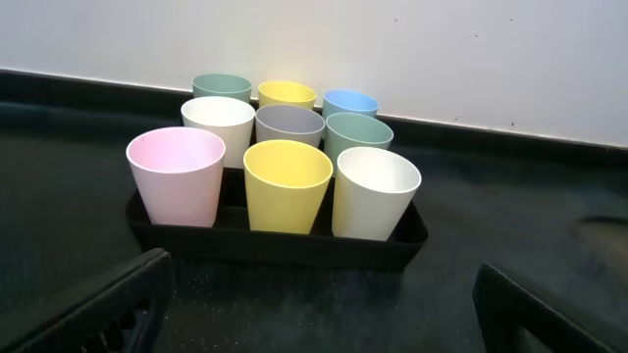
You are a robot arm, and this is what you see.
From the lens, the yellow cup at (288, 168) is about thirty centimetres away.
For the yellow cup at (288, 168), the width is six centimetres.
